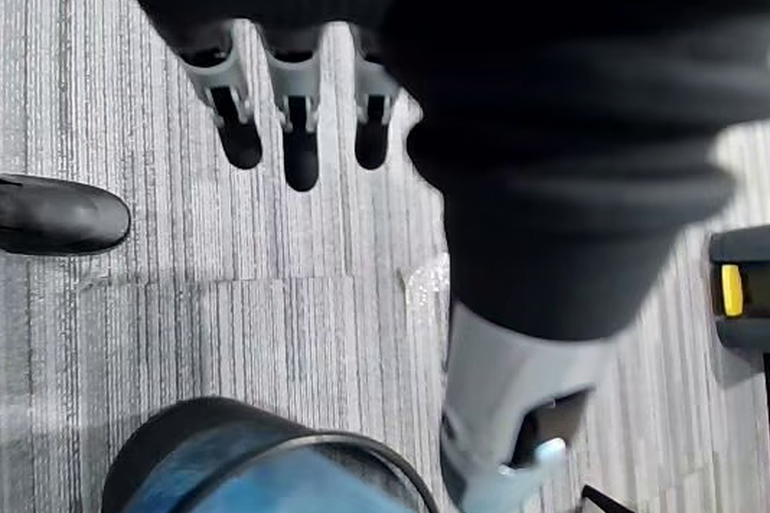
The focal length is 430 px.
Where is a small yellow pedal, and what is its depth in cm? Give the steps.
Location: (733, 293)
Edges: (730, 263), (734, 315)
Apparent span = √((734 − 730)² + (315 − 263)²) = 52 px
Actual span ≈ 12.7 cm
Depth = focal length × actual span / apparent span = 430 × 12.7 / 52 = 105.0 cm
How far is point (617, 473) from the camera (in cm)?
80.2
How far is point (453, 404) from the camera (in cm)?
7.2
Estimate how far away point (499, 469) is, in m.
0.072
